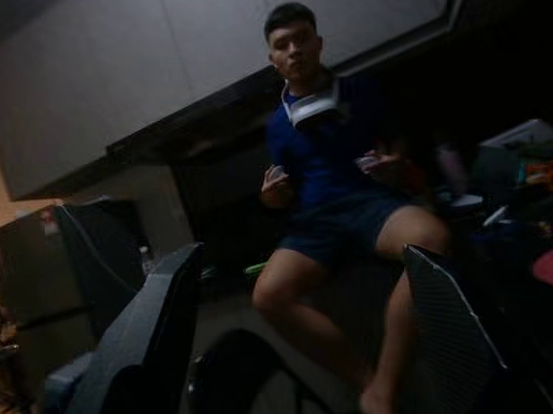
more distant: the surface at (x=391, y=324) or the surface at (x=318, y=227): The surface at (x=318, y=227)
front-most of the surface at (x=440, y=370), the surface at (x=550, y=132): The surface at (x=440, y=370)
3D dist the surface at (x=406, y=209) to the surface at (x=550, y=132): 43 cm
